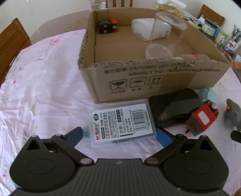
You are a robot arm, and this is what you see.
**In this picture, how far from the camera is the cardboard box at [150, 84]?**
143 mm.

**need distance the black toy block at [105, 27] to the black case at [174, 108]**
237 mm.

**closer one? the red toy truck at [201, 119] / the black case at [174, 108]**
The red toy truck.

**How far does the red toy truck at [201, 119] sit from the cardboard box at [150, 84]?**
81 mm.

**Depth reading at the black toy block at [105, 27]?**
229 mm.

